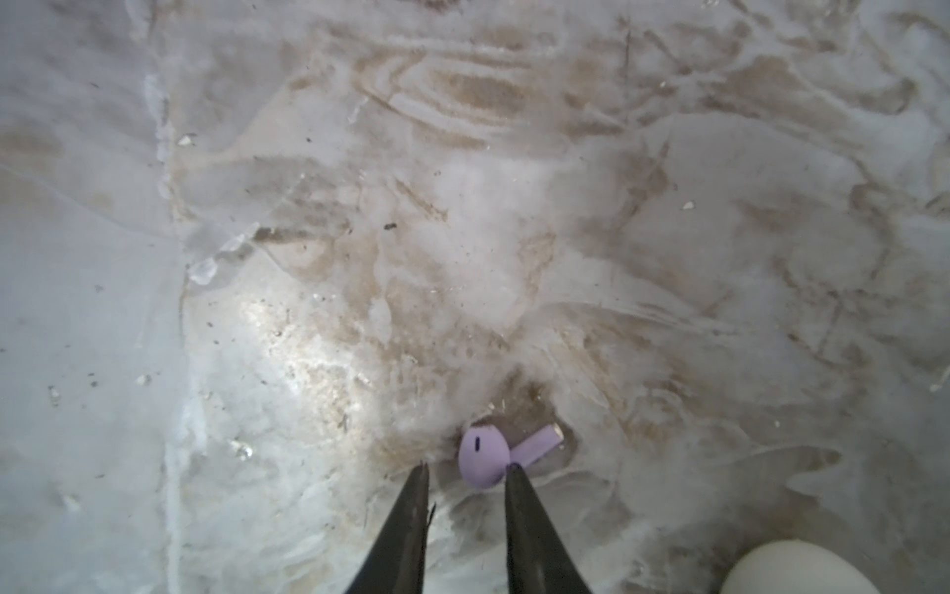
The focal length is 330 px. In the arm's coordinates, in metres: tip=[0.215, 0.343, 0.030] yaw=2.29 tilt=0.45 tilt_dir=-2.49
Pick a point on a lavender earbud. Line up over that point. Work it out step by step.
Lavender earbud: pixel (486, 456)
Where the gripper would land: (463, 472)
Error right in the image ≈ 0.006 m
Error up in the image ≈ 0.004 m
Image right, in the arm's axes = (cos(yaw), sin(yaw)) = (cos(2.29), sin(2.29)) = (-0.659, 0.752)
Image up, in the arm's axes = (-sin(yaw), cos(yaw)) = (-0.752, -0.659)
Move = error right * image right + error up * image up = 0.006 * (-0.659, 0.752) + 0.004 * (-0.752, -0.659) = (-0.007, 0.002) m
Target = tip + move = (0.215, 0.343) + (-0.007, 0.002) = (0.208, 0.345) m
Distance to move = sqrt((-0.007)^2 + 0.002^2) = 0.007 m
Lined up before the move (within 0.02 m)? 0.007 < 0.02, so yes
